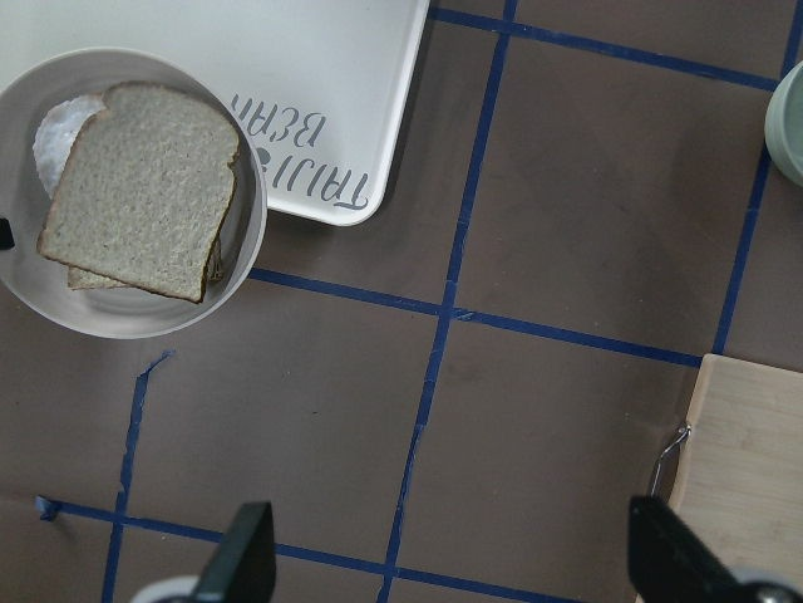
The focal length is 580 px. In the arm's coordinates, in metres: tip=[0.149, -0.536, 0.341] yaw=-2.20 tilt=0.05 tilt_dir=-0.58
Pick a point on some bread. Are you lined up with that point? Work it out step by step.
Bread: at (146, 185)
Going straight down, the gripper lands at: (421, 352)
Gap right in the picture ≈ -0.180 m
Gap up in the picture ≈ 0.128 m
Picture right, in the arm's axes = (cos(yaw), sin(yaw)) = (cos(-2.20), sin(-2.20)) = (-0.589, -0.808)
Picture up, in the arm's axes = (-sin(yaw), cos(yaw)) = (0.808, -0.589)
Move = gap right · picture right + gap up · picture up = -0.180 · (-0.589, -0.808) + 0.128 · (0.808, -0.589) = (0.209, 0.070) m
New position = tip + move = (0.149, -0.536) + (0.209, 0.070) = (0.358, -0.466) m
Distance to move = √(0.209² + 0.070²) = 0.220 m
Lined up (within 0.02 m)? 0.220 ≥ 0.02, so no
